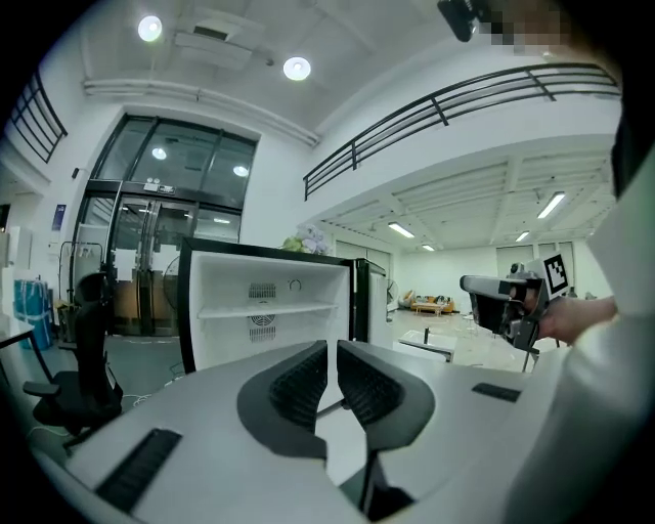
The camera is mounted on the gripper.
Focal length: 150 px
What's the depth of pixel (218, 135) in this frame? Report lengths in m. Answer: The camera is 2.610 m from pixel (218, 135).
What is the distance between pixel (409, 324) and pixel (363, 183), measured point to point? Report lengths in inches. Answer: ~161.3 in
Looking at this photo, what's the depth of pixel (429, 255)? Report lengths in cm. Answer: That's 556.0 cm.
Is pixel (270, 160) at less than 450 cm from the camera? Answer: Yes
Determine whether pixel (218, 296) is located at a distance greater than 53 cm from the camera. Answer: No
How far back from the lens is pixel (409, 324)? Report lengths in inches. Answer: 161.8 in.
